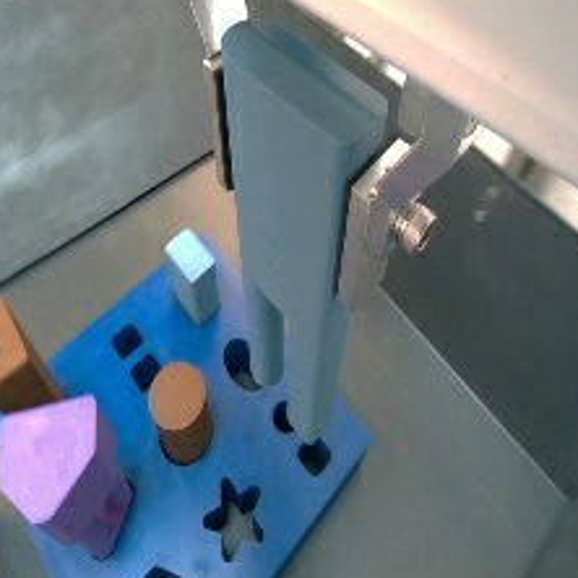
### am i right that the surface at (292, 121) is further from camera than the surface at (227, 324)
no

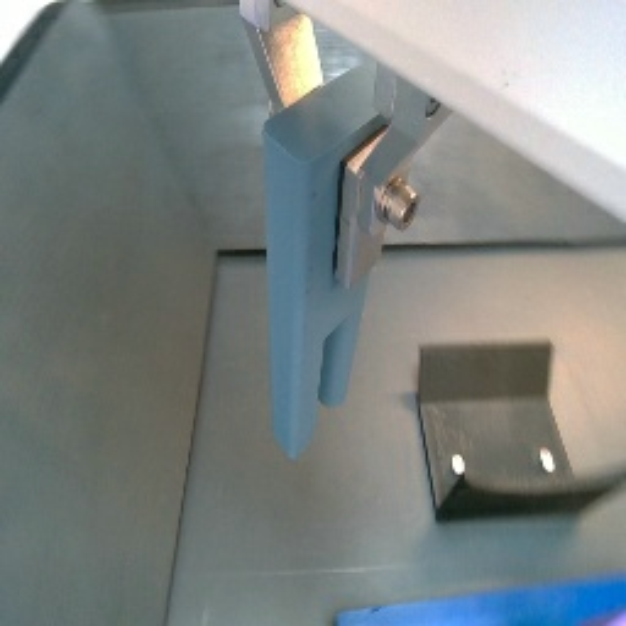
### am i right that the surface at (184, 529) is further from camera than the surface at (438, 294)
no

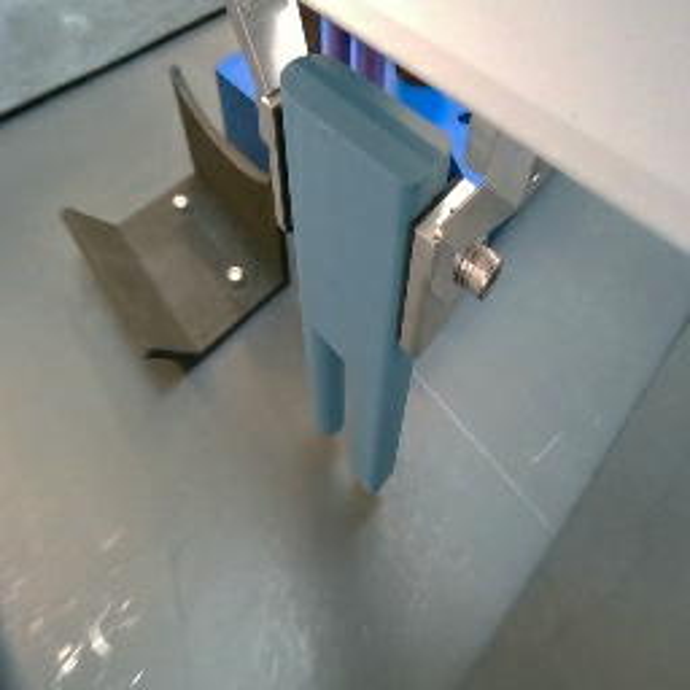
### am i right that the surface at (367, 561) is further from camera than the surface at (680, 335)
no

